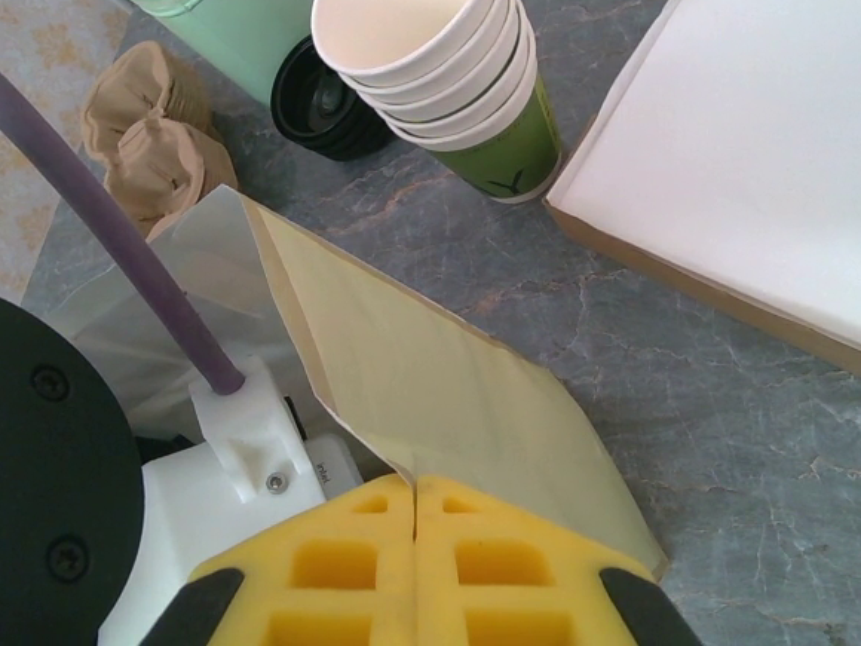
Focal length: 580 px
1. hey, quick one: if someone slid the loose black lid located at (327,104) over to the flat white-topped box located at (769,141), would it be getting closer to the camera or farther from it? Return JSON.
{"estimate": "closer"}
2. Tell me: right or left, which direction moves the gripper away from the loose black lid located at (327,104)? Return JSON.
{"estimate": "right"}
3. Based on this camera view, which vertical direction (down or up) increases the gripper's clearance from the flat white-topped box located at (769,141)? Return JSON.
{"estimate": "down"}
4. Compared with the flat white-topped box located at (769,141), is the loose black lid located at (327,104) on the right or the left in the picture? Return JSON.
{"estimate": "left"}
